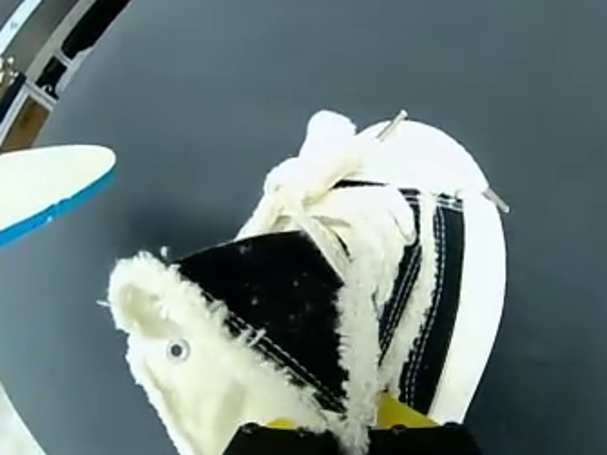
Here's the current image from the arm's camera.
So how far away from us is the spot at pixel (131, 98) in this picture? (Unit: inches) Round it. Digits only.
16
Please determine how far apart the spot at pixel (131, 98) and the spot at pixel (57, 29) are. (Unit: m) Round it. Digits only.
1.54
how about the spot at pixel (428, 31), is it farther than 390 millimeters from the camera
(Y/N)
N
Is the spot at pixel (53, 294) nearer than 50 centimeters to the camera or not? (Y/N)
Y
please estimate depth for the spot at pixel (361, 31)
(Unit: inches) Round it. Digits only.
12
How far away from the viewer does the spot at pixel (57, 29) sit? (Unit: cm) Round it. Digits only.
134
